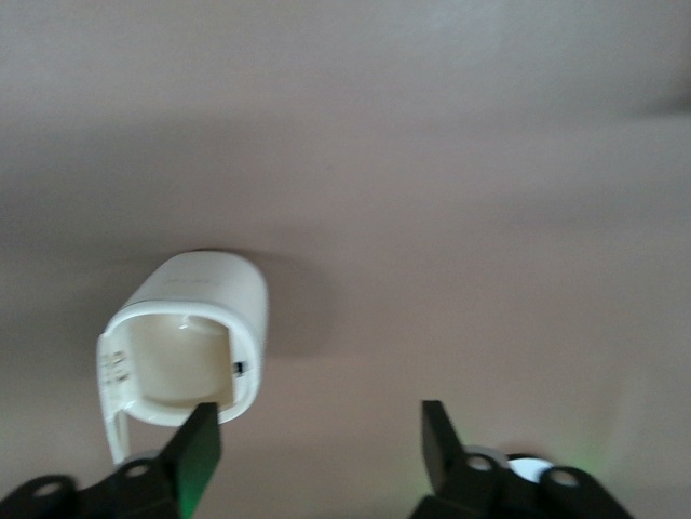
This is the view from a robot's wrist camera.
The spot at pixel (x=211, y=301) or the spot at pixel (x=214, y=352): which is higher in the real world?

spot at pixel (x=211, y=301)

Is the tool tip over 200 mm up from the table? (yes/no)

Yes

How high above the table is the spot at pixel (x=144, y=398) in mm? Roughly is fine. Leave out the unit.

126

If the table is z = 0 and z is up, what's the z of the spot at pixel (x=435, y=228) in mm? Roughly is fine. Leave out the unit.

0

